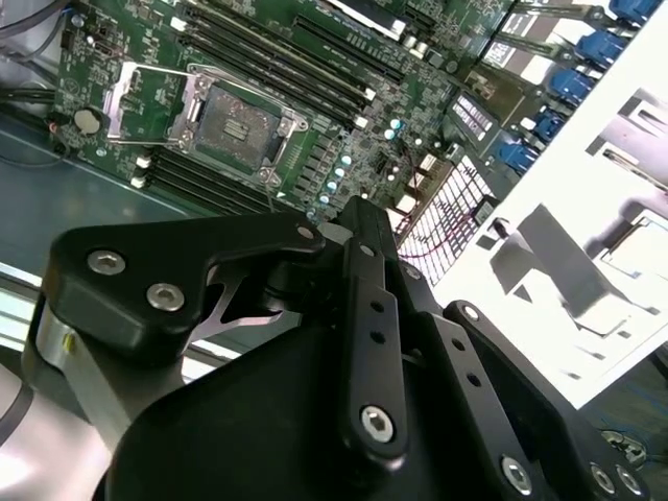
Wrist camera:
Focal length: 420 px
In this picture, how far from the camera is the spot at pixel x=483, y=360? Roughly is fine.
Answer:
4 in
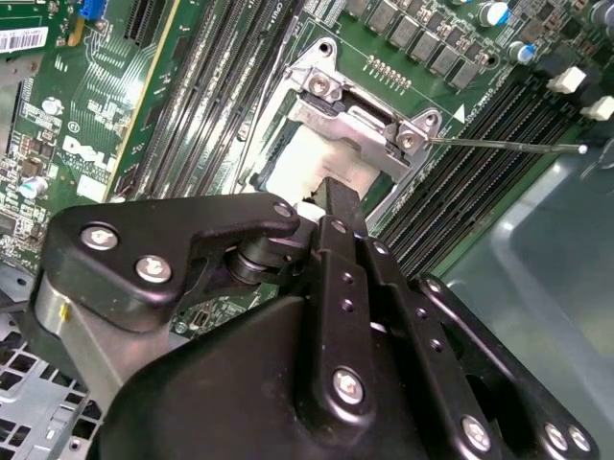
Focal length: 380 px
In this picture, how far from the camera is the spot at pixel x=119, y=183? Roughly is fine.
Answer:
6 in
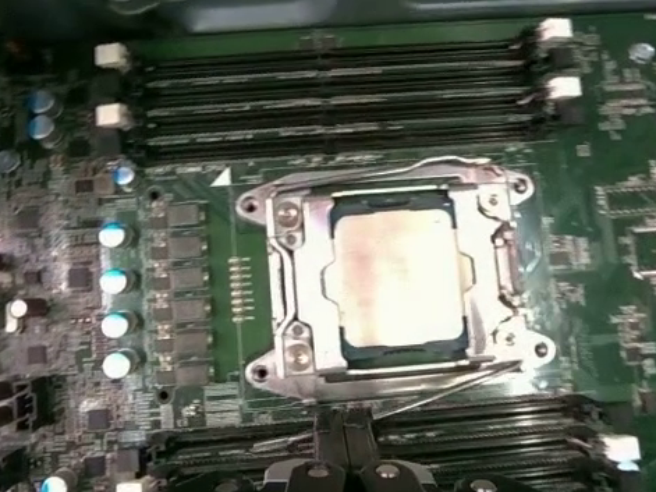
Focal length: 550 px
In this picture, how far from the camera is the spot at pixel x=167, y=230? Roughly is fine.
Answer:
7 in
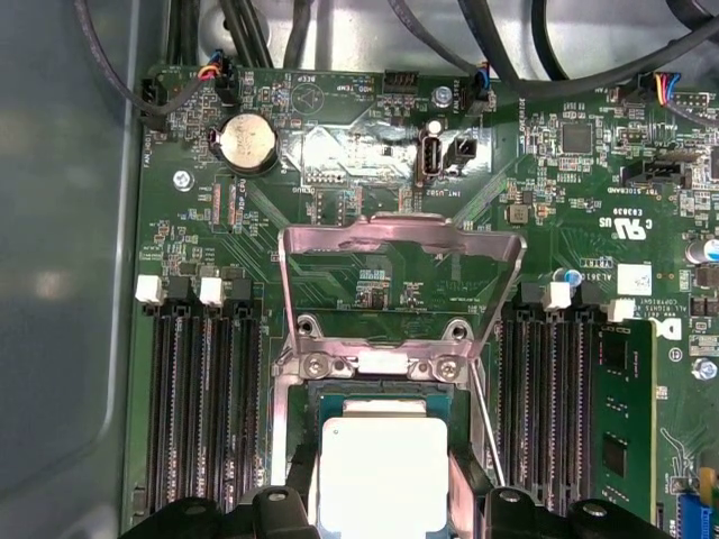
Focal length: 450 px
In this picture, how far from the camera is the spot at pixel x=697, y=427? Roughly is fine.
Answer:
6 in
